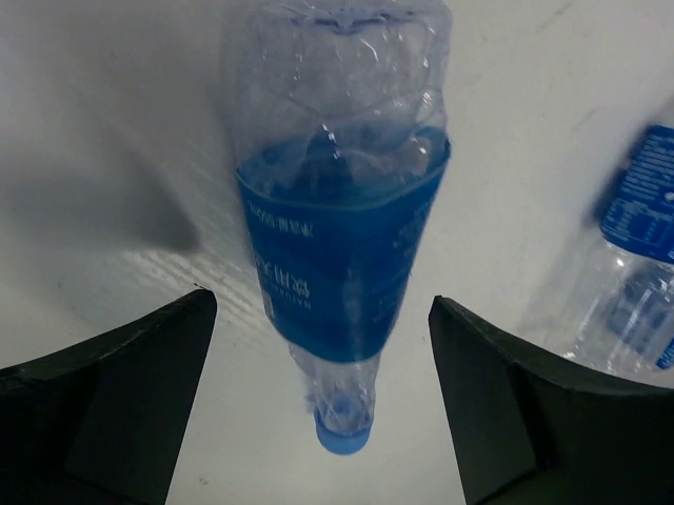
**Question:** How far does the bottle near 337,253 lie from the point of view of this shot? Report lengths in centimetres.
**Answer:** 11.7 cm

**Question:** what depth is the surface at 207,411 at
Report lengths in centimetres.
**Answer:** 21.4 cm

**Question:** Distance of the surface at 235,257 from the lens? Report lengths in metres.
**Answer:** 0.166 m

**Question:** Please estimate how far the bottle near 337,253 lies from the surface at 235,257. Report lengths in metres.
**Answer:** 0.064 m

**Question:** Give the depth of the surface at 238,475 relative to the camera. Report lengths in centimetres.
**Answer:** 26.2 cm

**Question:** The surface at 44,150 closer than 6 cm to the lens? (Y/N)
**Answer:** N

